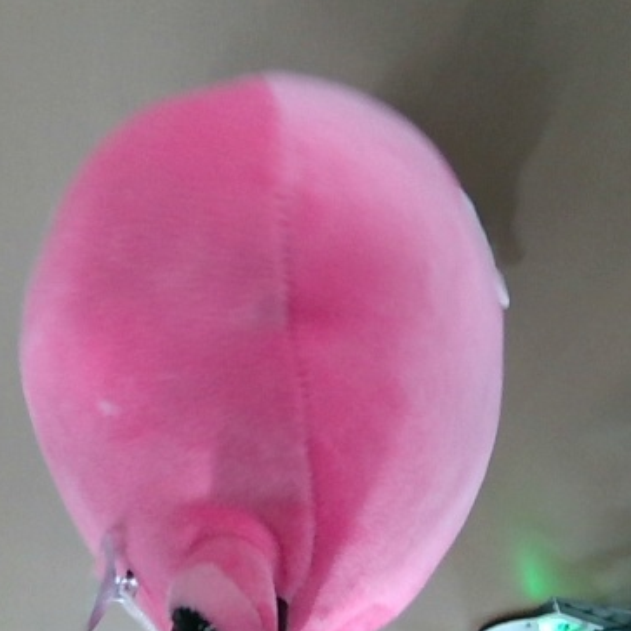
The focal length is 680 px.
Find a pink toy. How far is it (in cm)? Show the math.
Location: (263, 327)
Edges: (161, 102), (381, 625)
Apparent size = sqrt((381 - 161)^2 + (625 - 102)^2) = 567 px
Actual size: about 15.8 cm
Distance from the camera = focal length * actual size / apparent size = 680 * 15.8 / 567 = 18.9 cm
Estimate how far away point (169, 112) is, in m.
0.180
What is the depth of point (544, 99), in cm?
44.8
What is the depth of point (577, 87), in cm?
44.2
